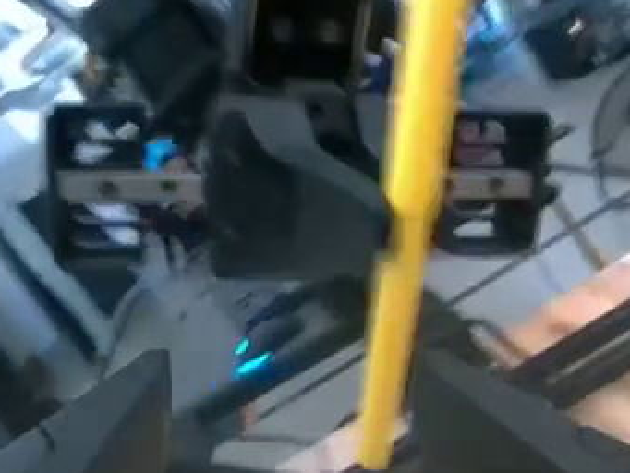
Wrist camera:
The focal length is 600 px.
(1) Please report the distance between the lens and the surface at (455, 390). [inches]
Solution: Maybe 3.6 inches.
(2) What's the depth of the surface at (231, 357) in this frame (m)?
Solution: The camera is 0.975 meters from the surface at (231, 357).
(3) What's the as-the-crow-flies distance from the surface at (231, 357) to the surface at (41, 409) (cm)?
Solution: Around 46.5 centimeters.
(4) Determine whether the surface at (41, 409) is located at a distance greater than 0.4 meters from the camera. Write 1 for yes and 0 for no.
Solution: 1
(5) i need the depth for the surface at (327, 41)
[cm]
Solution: The surface at (327, 41) sits about 23.1 centimeters away.
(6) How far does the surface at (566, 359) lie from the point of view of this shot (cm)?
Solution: Estimated at 64.6 centimeters.
